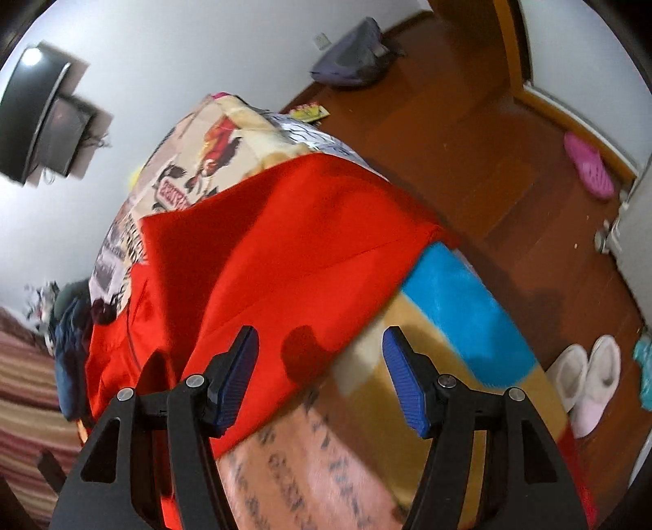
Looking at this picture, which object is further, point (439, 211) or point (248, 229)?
point (439, 211)

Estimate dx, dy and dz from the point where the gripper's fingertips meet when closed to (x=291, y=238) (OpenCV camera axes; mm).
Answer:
(-19, -57, 37)

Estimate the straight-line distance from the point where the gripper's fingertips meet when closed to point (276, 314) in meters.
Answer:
0.031

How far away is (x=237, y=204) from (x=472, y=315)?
0.177 m

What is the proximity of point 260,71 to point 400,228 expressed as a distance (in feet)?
4.440

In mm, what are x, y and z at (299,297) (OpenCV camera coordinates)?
(-11, 16, 145)

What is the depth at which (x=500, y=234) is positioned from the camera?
20.52 inches

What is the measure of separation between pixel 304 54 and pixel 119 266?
1.330m

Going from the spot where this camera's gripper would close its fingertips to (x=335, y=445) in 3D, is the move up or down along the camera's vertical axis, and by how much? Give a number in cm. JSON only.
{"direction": "down", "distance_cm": 4.7}

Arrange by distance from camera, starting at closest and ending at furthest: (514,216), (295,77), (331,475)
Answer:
(331,475)
(514,216)
(295,77)

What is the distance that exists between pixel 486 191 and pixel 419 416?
28.18 inches

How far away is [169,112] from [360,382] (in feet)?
4.631

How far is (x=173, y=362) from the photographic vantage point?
14.5 cm

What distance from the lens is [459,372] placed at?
0.313 feet

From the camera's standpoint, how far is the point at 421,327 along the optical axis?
11.5 centimetres

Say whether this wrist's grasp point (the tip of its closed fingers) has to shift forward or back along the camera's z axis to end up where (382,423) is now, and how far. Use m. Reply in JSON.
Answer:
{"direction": "back", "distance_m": 0.032}

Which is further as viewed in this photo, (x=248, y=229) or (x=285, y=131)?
(x=285, y=131)

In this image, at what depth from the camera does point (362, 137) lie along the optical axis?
86.9 cm

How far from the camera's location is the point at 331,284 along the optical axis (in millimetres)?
143

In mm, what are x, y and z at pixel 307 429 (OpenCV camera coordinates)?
(-6, 81, 109)

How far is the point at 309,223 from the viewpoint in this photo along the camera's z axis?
0.556ft

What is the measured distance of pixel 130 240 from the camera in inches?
19.65

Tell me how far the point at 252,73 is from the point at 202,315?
135.0cm

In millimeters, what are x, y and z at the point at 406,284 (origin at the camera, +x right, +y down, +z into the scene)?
(48, 8, 131)

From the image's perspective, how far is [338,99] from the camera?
103.1 centimetres

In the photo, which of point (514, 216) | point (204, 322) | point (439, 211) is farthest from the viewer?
point (439, 211)

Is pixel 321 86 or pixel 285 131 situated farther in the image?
pixel 321 86
